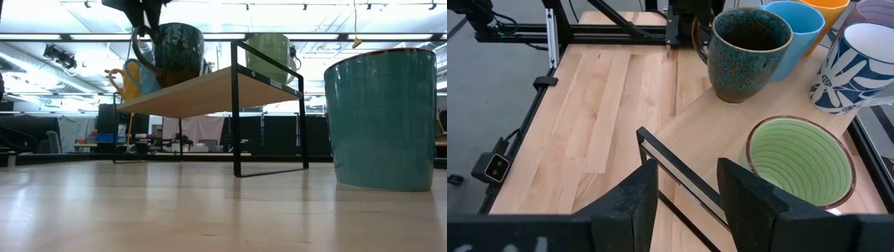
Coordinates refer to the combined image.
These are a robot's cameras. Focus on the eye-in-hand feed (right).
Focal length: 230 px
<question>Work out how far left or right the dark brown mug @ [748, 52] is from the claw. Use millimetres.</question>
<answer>82 mm to the right</answer>
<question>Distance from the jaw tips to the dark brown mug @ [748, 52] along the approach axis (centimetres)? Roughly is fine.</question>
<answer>18 cm</answer>
